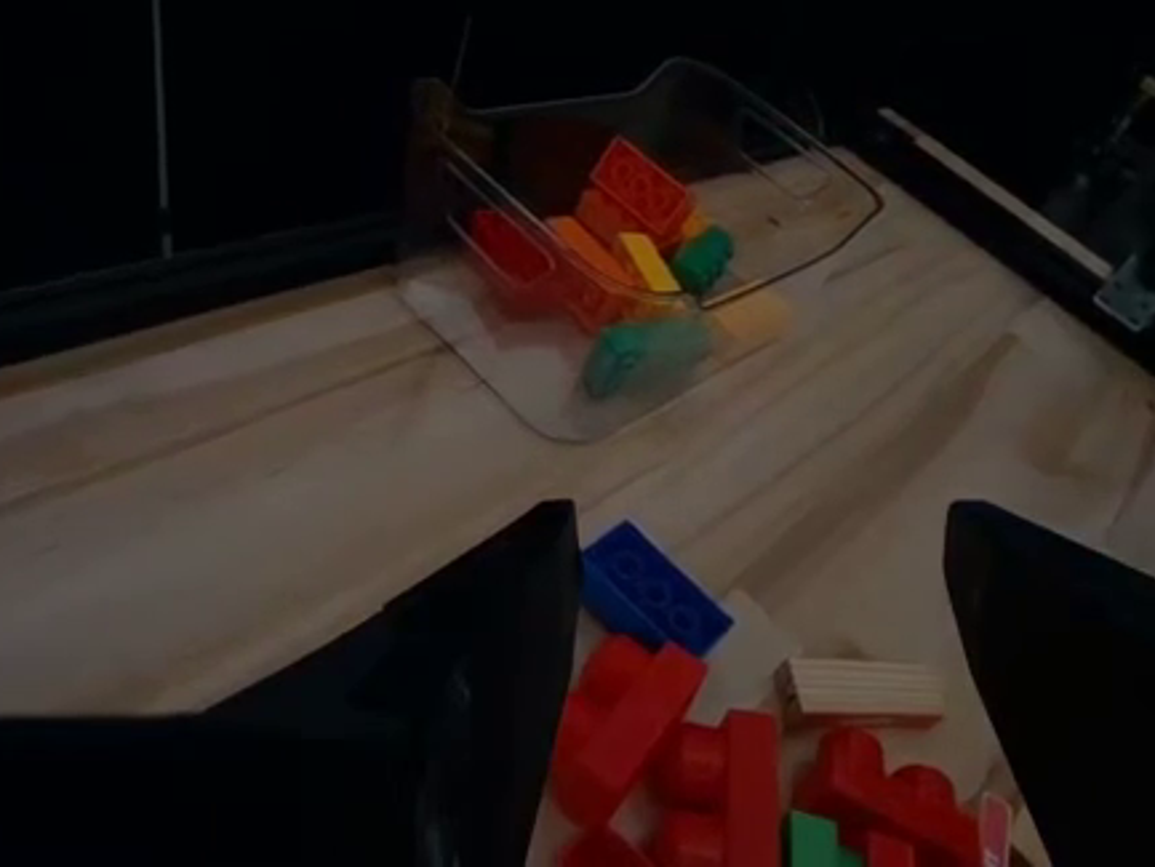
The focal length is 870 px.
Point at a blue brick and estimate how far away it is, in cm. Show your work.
Pixel: (646, 601)
Endpoints: (618, 630), (676, 568)
Size in the image = √((676 − 618)² + (630 − 568)²) = 85 px
Physical size ≈ 3.6 cm
Depth = focal length × physical size ÷ size in the image = 870 × 3.6 ÷ 85 = 36.8 cm
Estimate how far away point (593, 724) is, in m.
0.309
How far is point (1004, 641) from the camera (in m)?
0.090
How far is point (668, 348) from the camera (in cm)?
44.6
